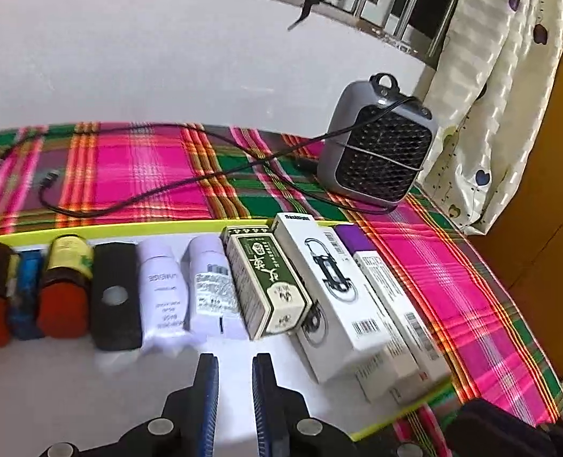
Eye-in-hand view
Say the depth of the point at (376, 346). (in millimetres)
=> 162
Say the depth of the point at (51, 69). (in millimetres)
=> 390
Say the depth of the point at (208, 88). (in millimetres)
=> 554
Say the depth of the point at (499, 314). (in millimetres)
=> 315
